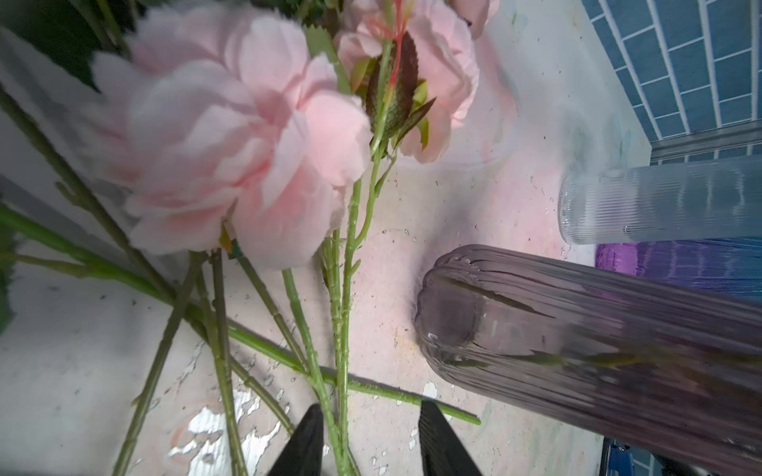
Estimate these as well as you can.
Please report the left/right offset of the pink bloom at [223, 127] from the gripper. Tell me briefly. About 3.6 cm left, I think.
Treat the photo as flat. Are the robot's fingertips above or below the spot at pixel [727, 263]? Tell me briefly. In the photo, the robot's fingertips are below the spot at pixel [727, 263].
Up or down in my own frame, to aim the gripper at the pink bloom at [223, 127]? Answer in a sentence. Shift up.
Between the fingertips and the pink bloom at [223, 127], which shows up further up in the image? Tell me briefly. The pink bloom at [223, 127] is further up in the image.
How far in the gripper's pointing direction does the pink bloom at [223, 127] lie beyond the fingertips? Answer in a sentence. That'd be 0.8 cm.
